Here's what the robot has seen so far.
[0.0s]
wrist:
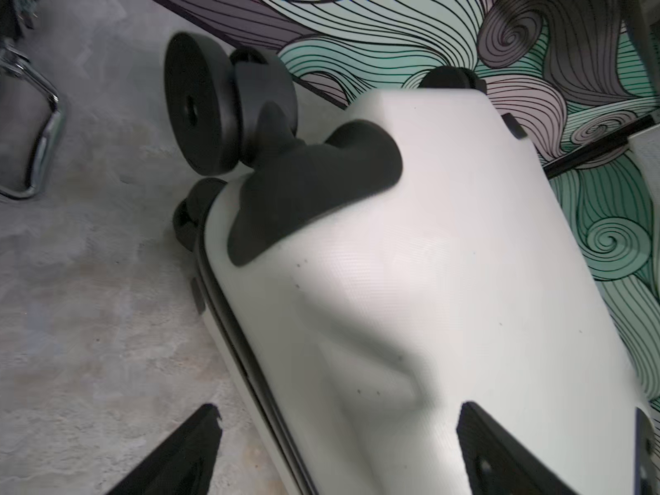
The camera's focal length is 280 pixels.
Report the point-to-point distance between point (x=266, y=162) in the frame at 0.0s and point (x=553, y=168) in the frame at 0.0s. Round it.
about 91 centimetres
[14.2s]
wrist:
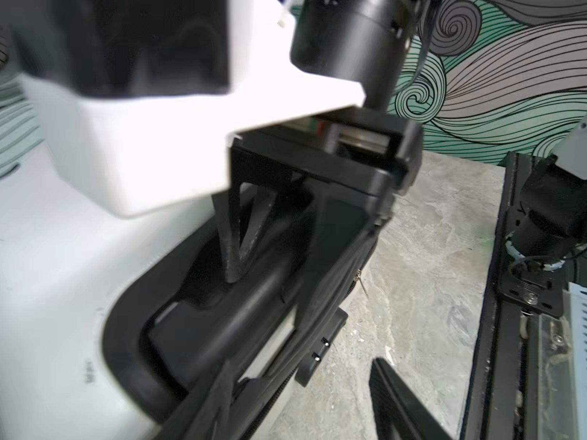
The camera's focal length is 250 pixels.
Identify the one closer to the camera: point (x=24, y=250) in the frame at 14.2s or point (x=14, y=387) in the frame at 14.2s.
point (x=14, y=387) in the frame at 14.2s
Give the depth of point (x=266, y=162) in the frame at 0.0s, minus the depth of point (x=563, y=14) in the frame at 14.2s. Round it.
-30 centimetres
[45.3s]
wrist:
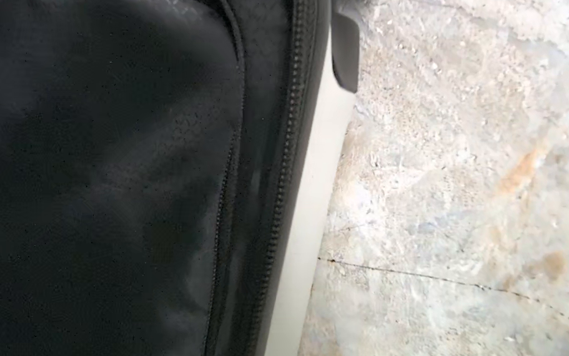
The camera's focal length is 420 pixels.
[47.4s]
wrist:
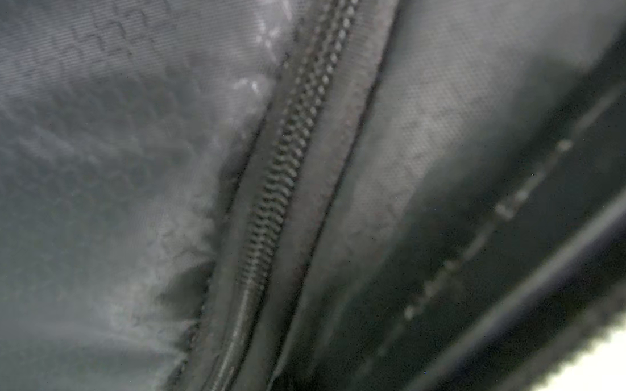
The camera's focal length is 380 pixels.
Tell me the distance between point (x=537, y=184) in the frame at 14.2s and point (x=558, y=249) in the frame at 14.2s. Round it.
about 9 centimetres
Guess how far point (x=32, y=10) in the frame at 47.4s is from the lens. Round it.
about 7 centimetres
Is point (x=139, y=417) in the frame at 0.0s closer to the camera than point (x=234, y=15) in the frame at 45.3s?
no
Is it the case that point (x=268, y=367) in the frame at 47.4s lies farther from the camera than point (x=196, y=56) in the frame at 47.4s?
yes
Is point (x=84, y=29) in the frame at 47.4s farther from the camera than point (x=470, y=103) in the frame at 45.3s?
no
